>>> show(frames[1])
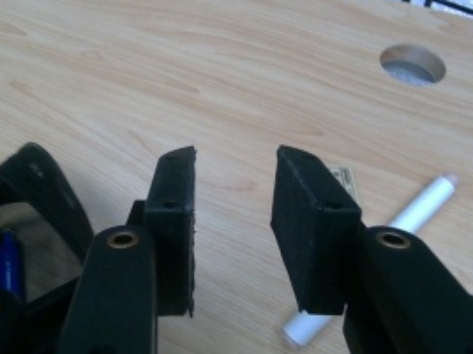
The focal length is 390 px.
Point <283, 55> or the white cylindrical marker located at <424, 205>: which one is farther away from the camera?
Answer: point <283, 55>
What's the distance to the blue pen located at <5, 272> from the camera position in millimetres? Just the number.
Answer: 200
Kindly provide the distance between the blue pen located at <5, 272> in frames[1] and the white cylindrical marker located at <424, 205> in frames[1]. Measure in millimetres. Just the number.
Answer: 240
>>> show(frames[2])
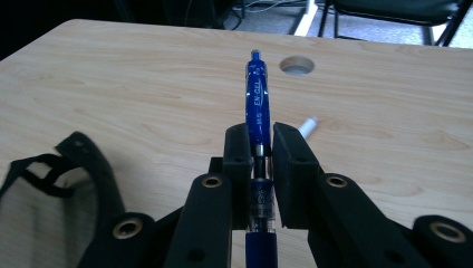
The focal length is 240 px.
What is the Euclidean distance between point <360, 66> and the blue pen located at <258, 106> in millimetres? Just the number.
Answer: 295
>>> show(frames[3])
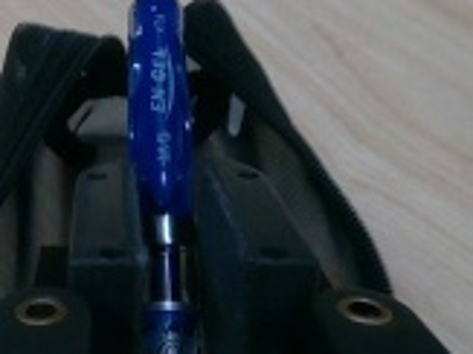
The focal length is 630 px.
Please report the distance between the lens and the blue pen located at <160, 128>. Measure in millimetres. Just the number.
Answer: 107
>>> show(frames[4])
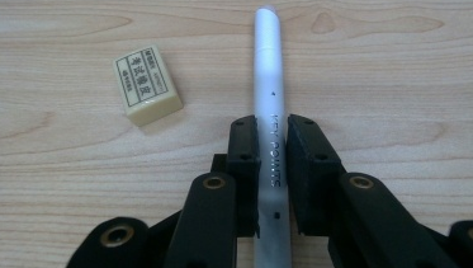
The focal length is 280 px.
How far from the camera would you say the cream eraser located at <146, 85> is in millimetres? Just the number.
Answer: 119
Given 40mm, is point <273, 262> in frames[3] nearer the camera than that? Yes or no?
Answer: No.
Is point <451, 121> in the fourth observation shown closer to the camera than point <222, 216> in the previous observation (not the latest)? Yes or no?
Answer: No.
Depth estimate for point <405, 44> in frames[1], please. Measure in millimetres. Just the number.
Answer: 334
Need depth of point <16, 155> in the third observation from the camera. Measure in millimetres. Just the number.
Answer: 140
